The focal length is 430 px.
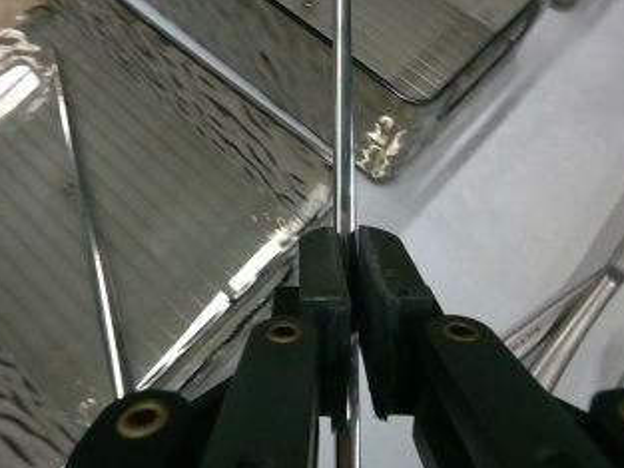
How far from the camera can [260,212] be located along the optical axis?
0.24 meters

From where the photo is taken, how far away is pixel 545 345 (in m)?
0.22

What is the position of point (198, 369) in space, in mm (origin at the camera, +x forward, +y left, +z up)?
(184, 49, -58)

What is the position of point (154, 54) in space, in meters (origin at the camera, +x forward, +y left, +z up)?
(0.214, 0.078, 0.089)

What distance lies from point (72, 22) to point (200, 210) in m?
0.16

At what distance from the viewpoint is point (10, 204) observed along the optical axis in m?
0.24

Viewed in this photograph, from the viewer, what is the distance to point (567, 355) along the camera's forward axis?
221mm

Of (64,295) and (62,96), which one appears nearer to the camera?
(64,295)

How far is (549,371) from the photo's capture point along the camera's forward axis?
8.59 inches

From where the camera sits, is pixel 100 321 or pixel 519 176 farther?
pixel 519 176

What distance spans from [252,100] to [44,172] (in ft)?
0.47

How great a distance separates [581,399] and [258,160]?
201mm

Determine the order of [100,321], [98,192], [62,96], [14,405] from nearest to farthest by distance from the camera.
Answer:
[14,405]
[100,321]
[98,192]
[62,96]

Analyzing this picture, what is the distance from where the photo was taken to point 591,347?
0.22 m

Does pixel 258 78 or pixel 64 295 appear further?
pixel 258 78

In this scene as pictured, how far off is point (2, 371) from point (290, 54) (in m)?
0.20

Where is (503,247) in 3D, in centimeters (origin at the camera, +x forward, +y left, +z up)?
(24.2, -10.7, -0.8)

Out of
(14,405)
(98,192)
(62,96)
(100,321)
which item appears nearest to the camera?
(14,405)

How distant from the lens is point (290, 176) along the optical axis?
20.4 centimetres

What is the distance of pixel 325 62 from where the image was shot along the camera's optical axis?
0.20m

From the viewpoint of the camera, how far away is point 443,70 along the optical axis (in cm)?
28.2

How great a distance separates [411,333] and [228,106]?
6.09 inches

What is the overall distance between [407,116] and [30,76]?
0.773ft
